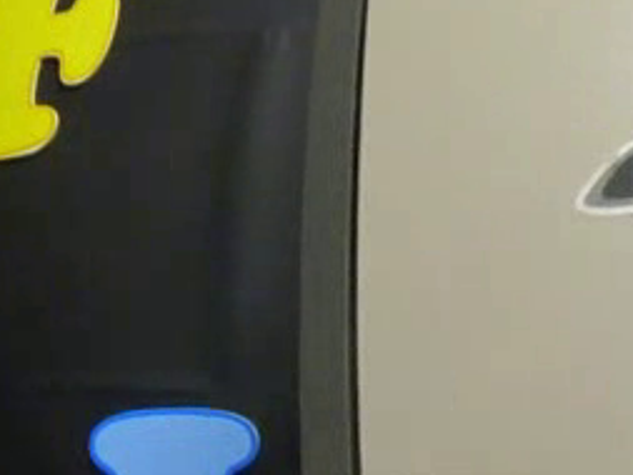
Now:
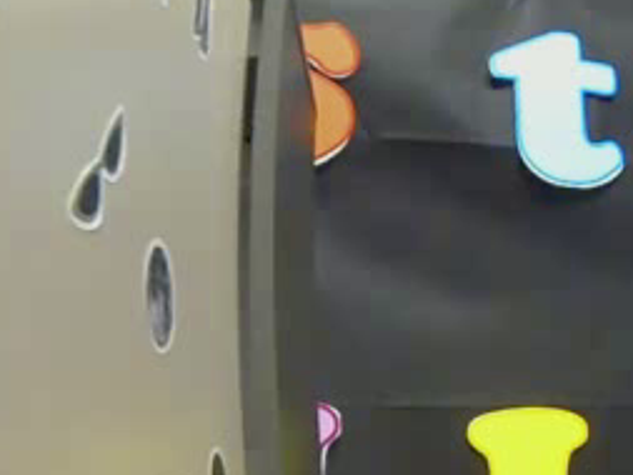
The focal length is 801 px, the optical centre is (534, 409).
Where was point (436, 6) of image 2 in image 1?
out of view
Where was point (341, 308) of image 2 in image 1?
out of view
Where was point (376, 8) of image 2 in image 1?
out of view
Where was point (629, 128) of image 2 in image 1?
out of view
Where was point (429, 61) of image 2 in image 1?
out of view
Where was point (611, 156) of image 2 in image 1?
out of view
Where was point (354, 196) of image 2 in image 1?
out of view
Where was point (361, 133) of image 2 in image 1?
out of view
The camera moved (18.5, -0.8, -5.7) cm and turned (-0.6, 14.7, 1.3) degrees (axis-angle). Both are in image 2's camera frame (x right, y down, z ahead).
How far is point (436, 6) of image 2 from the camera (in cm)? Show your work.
Same point in image 1: out of view, so can't triangulate
Depth ≈ 106.1 cm
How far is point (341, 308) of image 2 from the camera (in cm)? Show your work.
Same point in image 1: out of view, so can't triangulate
Depth ≈ 101.3 cm
